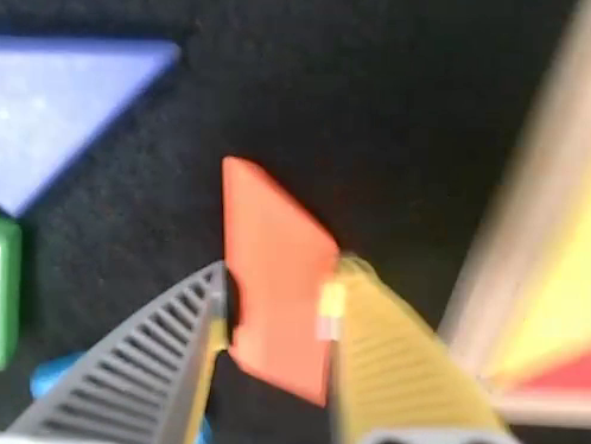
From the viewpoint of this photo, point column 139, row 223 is 0.115 meters away.
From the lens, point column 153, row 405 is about 0.083 meters away.
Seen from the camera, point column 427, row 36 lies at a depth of 0.097 meters.
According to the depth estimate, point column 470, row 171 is 0.113 meters from the camera.
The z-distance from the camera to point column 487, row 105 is 0.105 meters.
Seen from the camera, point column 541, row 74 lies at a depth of 0.102 meters.
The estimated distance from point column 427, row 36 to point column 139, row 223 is 0.069 meters.
